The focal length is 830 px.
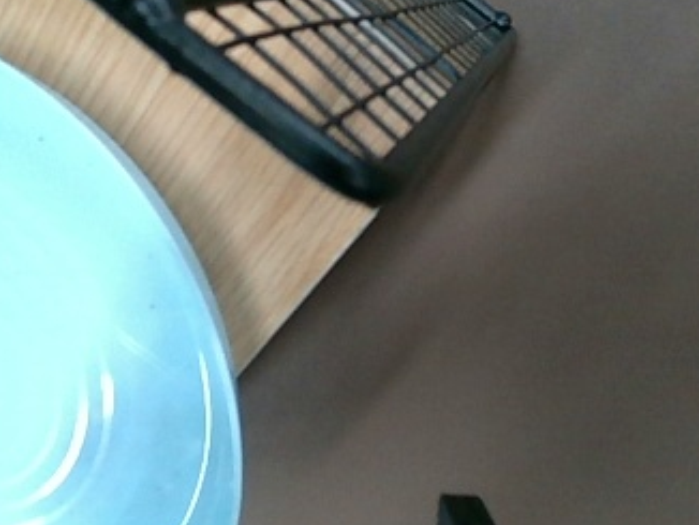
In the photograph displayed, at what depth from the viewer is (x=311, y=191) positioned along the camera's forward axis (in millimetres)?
172

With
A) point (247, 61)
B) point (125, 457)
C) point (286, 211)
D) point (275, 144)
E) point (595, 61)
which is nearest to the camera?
point (275, 144)

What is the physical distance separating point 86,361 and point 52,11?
0.083 meters

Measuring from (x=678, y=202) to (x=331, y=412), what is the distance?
168 mm

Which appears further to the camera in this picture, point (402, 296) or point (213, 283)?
point (402, 296)

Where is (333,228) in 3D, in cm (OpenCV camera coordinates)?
(-0.4, -0.7, 17.4)

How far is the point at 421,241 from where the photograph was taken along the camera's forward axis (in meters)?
0.343

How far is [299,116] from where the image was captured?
0.249ft

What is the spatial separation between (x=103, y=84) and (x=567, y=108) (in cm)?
19.3

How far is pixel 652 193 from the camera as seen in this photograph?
31.7 centimetres

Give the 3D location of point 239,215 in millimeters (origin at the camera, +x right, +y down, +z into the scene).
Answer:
(-24, -10, 178)

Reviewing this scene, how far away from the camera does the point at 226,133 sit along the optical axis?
6.79 inches

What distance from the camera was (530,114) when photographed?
0.317m

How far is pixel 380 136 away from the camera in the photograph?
0.116m

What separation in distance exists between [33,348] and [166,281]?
47mm

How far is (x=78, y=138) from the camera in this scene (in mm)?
171

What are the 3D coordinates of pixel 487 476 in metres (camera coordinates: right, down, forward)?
(0.058, 0.091, 0.369)

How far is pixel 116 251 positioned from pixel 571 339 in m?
0.214

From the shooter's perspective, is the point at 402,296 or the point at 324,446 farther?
the point at 324,446

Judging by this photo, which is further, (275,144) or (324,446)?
(324,446)

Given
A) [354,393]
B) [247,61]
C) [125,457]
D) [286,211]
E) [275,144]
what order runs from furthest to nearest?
[354,393] > [125,457] > [286,211] > [247,61] > [275,144]

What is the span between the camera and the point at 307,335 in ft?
1.209

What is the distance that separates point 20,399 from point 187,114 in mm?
90
